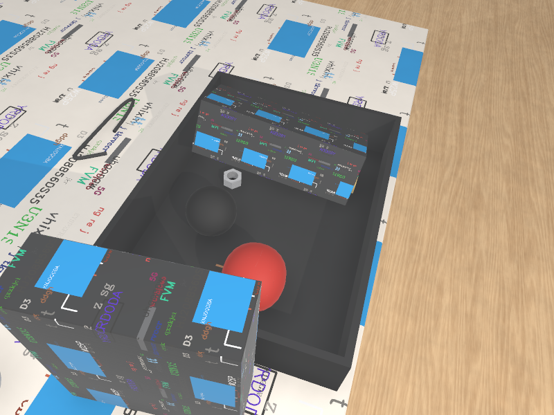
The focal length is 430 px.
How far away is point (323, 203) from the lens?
636 mm

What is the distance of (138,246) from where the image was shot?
56.7 centimetres

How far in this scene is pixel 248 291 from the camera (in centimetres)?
30.7

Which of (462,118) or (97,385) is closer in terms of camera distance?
(97,385)

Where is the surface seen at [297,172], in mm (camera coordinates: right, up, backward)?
(25, 43, -539)

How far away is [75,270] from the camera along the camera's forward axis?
0.308 meters

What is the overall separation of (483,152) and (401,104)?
1.096 meters

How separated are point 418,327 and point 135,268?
109.4 cm

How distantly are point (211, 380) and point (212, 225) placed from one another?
0.250 metres

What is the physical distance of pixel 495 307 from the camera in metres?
1.295

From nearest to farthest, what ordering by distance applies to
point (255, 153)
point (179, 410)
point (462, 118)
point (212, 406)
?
point (212, 406)
point (179, 410)
point (255, 153)
point (462, 118)

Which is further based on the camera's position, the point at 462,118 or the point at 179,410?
the point at 462,118

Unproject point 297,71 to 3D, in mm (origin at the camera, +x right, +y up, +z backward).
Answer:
(40, 265, -847)

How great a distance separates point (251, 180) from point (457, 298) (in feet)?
3.040

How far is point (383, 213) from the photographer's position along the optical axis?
2.089 ft

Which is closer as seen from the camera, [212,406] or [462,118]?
[212,406]

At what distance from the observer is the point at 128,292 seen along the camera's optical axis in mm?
300

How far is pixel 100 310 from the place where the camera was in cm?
29.0

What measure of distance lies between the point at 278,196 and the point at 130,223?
0.214m

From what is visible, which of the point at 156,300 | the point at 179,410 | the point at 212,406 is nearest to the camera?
the point at 156,300

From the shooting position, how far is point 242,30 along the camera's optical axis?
0.927m

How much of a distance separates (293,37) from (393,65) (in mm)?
219

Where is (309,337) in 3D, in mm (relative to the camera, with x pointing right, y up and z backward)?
(38, -151, -506)
